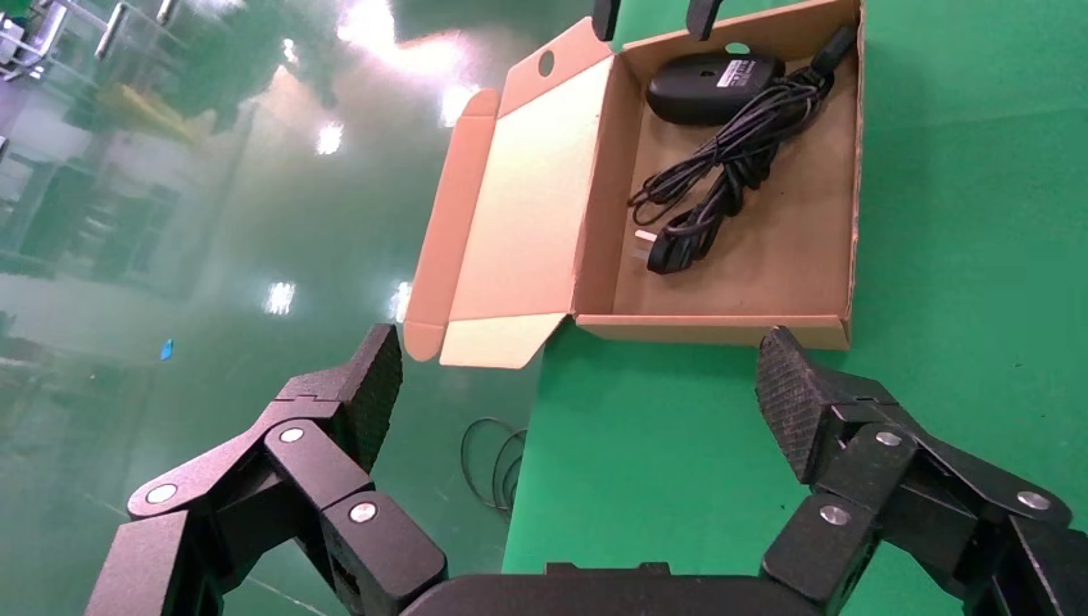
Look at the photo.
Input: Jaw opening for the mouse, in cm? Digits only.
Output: 5.7
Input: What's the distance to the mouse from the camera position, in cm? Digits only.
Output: 41.5
